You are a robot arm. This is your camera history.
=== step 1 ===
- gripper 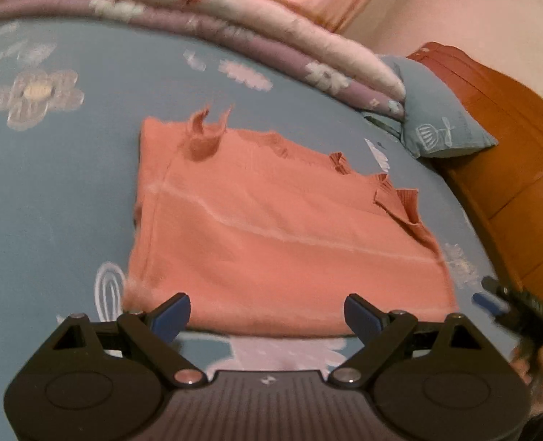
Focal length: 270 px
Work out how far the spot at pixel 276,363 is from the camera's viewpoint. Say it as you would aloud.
Twenty-one centimetres
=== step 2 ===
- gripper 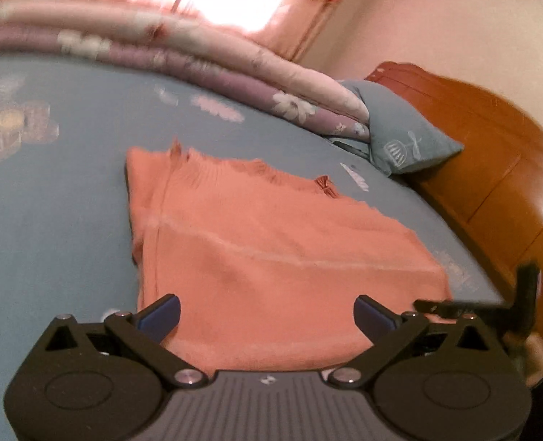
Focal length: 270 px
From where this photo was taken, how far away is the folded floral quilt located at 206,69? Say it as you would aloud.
Seventy centimetres
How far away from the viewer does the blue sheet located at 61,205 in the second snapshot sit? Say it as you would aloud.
Eighteen centimetres
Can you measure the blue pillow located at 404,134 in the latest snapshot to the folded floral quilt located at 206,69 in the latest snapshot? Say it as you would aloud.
Seventy-six centimetres
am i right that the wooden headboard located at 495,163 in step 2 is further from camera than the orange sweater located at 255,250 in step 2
Yep
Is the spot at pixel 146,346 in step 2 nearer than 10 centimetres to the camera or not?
Yep
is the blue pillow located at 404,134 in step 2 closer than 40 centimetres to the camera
Nope
